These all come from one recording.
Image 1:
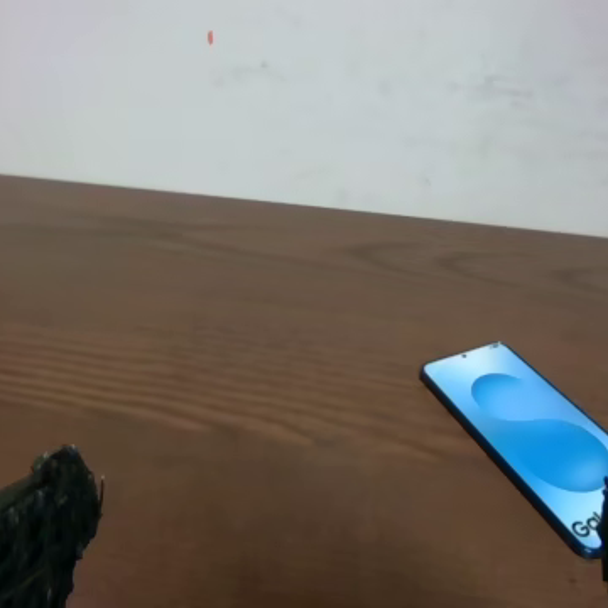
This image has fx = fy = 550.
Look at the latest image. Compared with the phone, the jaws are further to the left in the image.
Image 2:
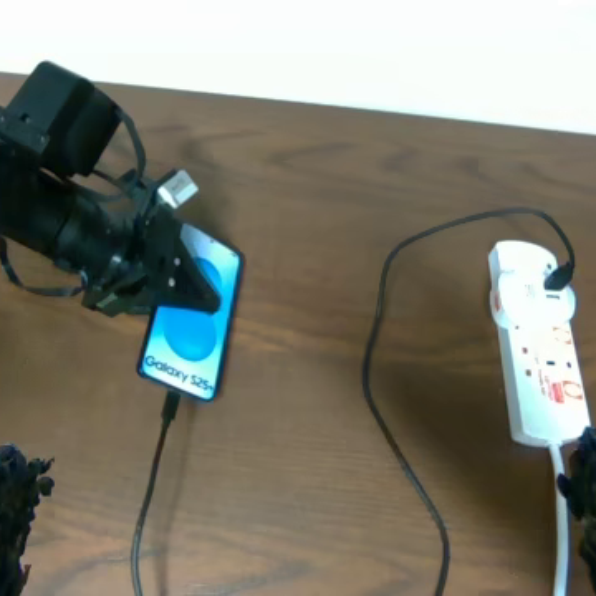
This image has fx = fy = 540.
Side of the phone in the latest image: left.
